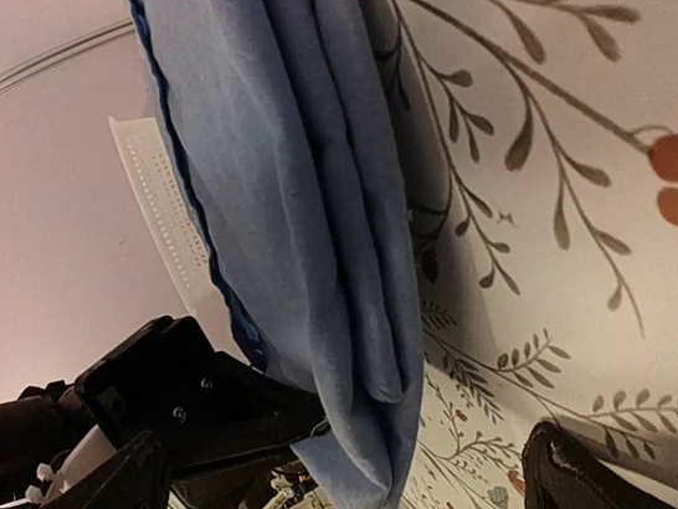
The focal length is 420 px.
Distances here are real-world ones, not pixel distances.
How much distance lies between pixel (251, 63) and pixel (545, 294), point to point?
=> From pixel (251, 63) to pixel (545, 294) it is 2.9 inches.
Which object, pixel (267, 442) or pixel (563, 266), has more distance to the camera?
=> Out of pixel (267, 442) and pixel (563, 266), the one further from the camera is pixel (267, 442).
Give me the range from the camera to pixel (545, 294).
=> Pixel (545, 294) appears at a camera distance of 2.9 inches.
Range to pixel (376, 14)?
=> The scene depth at pixel (376, 14) is 3.2 inches.
Less than 10 inches from the camera: is that where pixel (453, 503) is?
=> yes
From the camera, how far is pixel (308, 0)?
=> The depth of pixel (308, 0) is 3.1 inches.
Depth to pixel (251, 63), please.
=> Pixel (251, 63) lies at roughly 3.0 inches from the camera.
